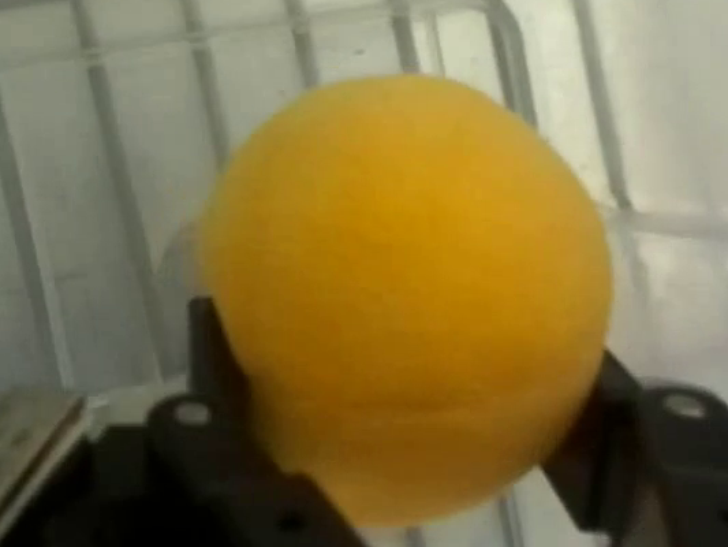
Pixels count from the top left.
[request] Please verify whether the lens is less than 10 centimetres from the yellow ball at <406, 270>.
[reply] No.
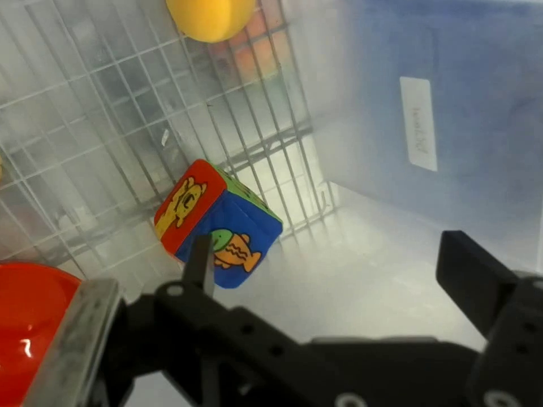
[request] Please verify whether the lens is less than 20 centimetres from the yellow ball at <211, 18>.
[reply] No.
